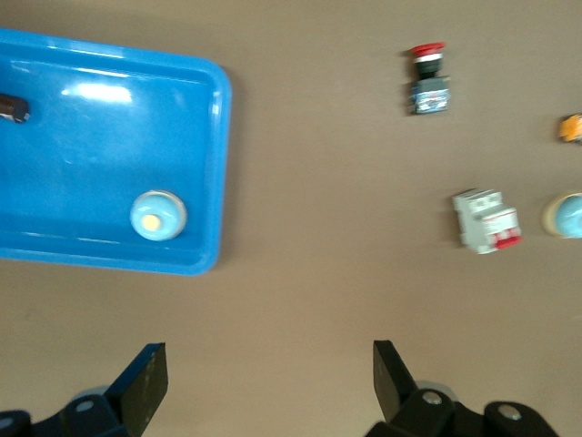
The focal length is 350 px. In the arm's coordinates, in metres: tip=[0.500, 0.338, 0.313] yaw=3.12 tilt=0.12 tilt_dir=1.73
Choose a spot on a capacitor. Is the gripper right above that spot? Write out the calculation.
Capacitor: pixel (14, 106)
Where the gripper would land: (276, 208)
Error right in the image ≈ -0.297 m
Error up in the image ≈ 0.131 m
Image right, in the arm's axes = (cos(yaw), sin(yaw)) = (cos(3.12), sin(3.12)) = (-1.000, 0.022)
Image up, in the arm's axes = (-sin(yaw), cos(yaw)) = (-0.022, -1.000)
Move = error right * image right + error up * image up = -0.297 * (-1.000, 0.022) + 0.131 * (-0.022, -1.000) = (0.294, -0.138) m
Target = tip + move = (0.500, 0.338) + (0.294, -0.138) = (0.794, 0.200) m
Distance to move = sqrt(0.294^2 + (-0.138)^2) = 0.325 m
Lined up (within 0.02 m)? 0.325 >= 0.02, so no
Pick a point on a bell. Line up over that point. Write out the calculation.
Bell: pixel (156, 215)
Where the gripper would land: (276, 208)
Error right in the image ≈ -0.143 m
Error up in the image ≈ 0.004 m
Image right, in the arm's axes = (cos(yaw), sin(yaw)) = (cos(3.12), sin(3.12)) = (-1.000, 0.022)
Image up, in the arm's axes = (-sin(yaw), cos(yaw)) = (-0.022, -1.000)
Move = error right * image right + error up * image up = -0.143 * (-1.000, 0.022) + 0.004 * (-0.022, -1.000) = (0.143, -0.007) m
Target = tip + move = (0.500, 0.338) + (0.143, -0.007) = (0.643, 0.331) m
Distance to move = sqrt(0.143^2 + (-0.007)^2) = 0.143 m
Lined up before moving (within 0.02 m)? 0.143 >= 0.02, so no
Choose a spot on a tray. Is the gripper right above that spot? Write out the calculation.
Tray: pixel (109, 155)
Where the gripper would land: (276, 208)
Error right in the image ≈ -0.209 m
Error up in the image ≈ 0.074 m
Image right, in the arm's axes = (cos(yaw), sin(yaw)) = (cos(3.12), sin(3.12)) = (-1.000, 0.022)
Image up, in the arm's axes = (-sin(yaw), cos(yaw)) = (-0.022, -1.000)
Move = error right * image right + error up * image up = -0.209 * (-1.000, 0.022) + 0.074 * (-0.022, -1.000) = (0.207, -0.079) m
Target = tip + move = (0.500, 0.338) + (0.207, -0.079) = (0.707, 0.259) m
Distance to move = sqrt(0.207^2 + (-0.079)^2) = 0.222 m
Lined up (within 0.02 m)? 0.222 >= 0.02, so no
